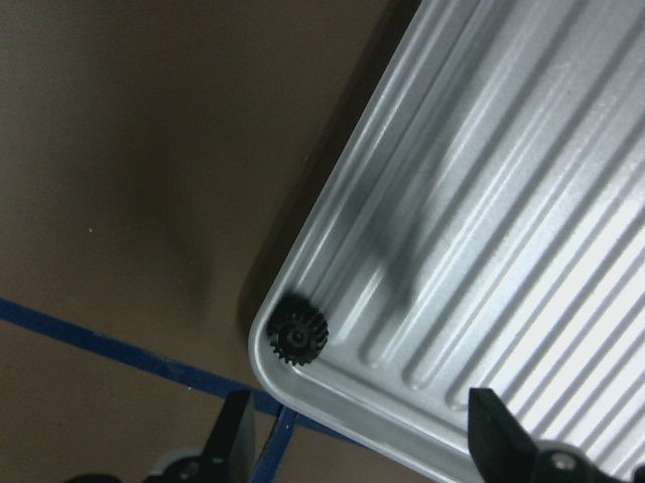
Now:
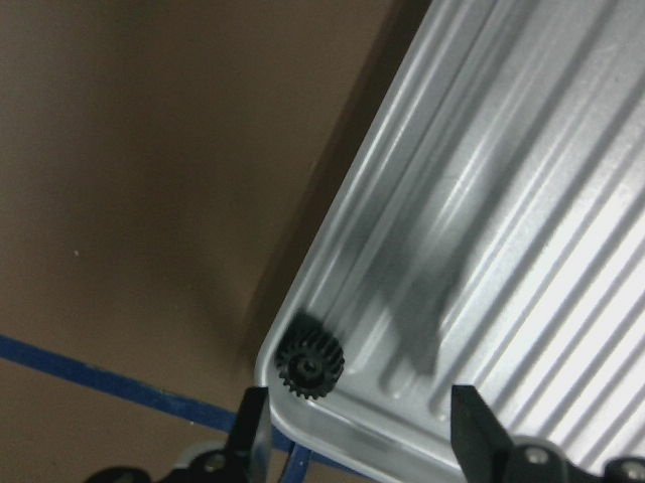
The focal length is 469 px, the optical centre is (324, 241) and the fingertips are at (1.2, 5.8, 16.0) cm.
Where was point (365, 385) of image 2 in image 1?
[346, 355]
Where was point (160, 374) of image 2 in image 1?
[162, 343]
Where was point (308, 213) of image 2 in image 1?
[301, 200]
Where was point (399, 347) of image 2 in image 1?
[377, 322]
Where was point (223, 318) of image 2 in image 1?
[221, 292]
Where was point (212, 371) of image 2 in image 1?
[209, 341]
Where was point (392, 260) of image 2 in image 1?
[373, 243]
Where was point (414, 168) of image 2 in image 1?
[395, 162]
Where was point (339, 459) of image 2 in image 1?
[321, 420]
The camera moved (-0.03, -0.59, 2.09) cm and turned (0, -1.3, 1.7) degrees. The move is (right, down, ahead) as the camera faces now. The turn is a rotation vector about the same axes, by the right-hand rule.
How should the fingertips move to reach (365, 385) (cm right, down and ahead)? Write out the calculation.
Match in image 1: (346, 355)
Lens distortion: small
Corrected for the turn = (346, 355) rotated by (0, 1.3, -1.7) degrees = (360, 354)
Shift in y = 354 − 385 = -31 px
Pixels from centre = 354 − 241 = 113 px
Depth = (focal length × move down − pixels from centre × move ahead) ÷ shift = (469 × (-0.59) − 113 × 2.09) ÷ (-31) = (-276.71 − 236.17) ÷ (-31) = -512.88 ÷ (-31) = 16.5 cm
Right of the camera = (x − centre x) × depth ÷ focal length = (365 − 324) × 16.5 ÷ 469 = 1.4 cm
Down from the camera = (y − centre y) × depth ÷ focal length = (385 − 241) × 16.5 ÷ 469 = 5.1 cm
Offset = (right, down, depth) − fingertips = (1.4, 5.1, 16.5) − (1.2, 5.8, 16.0) = (0.2, -0.7, 0.5) cm
Would closing now pinch that exact spot? maybe
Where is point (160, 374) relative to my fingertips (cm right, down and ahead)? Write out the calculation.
Match in image 1: (162, 343)
Lens distortion: small
Corrected for the turn = (162, 343) rotated by (0, 1.3, -1.7) degrees = (177, 347)
Shift in y = 347 − 374 = -27 px
Pixels from centre = 347 − 241 = 106 px
Depth = (focal length × move down − pixels from centre × move ahead) ÷ shift = (469 × (-0.59) − 106 × 2.09) ÷ (-27) = (-276.71 − 221.54) ÷ (-27) = -498.25 ÷ (-27) = 18.5 cm
Right of the camera = (x − centre x) × depth ÷ focal length = (160 − 324) × 18.5 ÷ 469 = -6.5 cm
Down from the camera = (y − centre y) × depth ÷ focal length = (374 − 241) × 18.5 ÷ 469 = 5.2 cm
Offset = (right, down, depth) − fingertips = (-6.5, 5.2, 18.5) − (1.2, 5.8, 16.0) = (-7.7, -0.6, 2.5) cm
Would closing now pinch that exact spot? no
